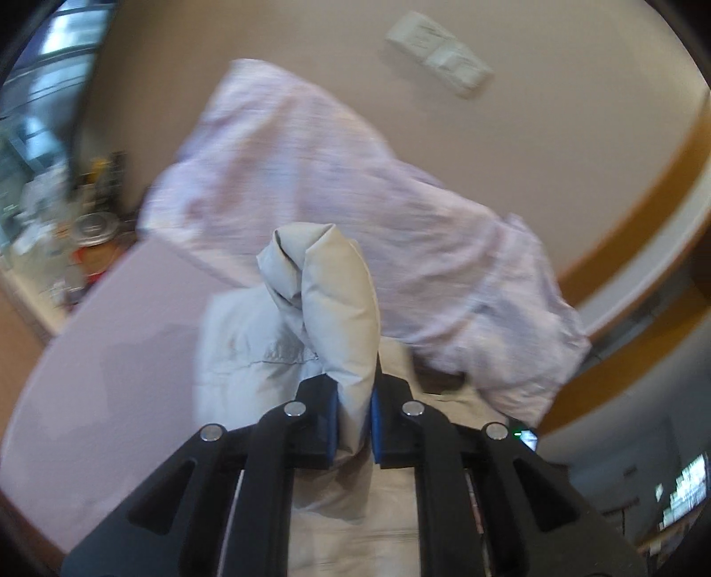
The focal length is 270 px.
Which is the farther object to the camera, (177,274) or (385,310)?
(385,310)

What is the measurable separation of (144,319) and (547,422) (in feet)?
7.114

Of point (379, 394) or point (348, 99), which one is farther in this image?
point (348, 99)

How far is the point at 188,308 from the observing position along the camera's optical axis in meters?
0.328

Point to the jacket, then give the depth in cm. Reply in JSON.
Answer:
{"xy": [342, 310], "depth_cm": 9.9}

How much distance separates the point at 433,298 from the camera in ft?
1.663

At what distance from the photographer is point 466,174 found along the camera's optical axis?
496 millimetres

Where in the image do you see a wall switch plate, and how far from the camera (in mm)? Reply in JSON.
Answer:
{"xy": [454, 68], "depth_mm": 370}

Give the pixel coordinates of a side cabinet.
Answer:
(16, 334)

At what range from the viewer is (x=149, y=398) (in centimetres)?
22.6

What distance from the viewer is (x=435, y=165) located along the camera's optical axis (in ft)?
1.620

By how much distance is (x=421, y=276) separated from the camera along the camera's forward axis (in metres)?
0.470

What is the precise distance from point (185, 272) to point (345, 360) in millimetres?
365

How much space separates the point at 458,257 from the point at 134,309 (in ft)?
1.727

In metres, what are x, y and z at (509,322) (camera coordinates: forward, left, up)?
(0.548, -0.353, -0.078)

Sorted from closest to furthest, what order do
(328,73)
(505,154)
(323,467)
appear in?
(323,467), (328,73), (505,154)

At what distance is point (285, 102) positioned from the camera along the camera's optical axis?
1.132 ft

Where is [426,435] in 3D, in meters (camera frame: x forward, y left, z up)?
(0.065, -0.020, -0.040)

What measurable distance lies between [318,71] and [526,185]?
0.495 meters

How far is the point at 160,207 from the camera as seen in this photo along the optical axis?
378 mm
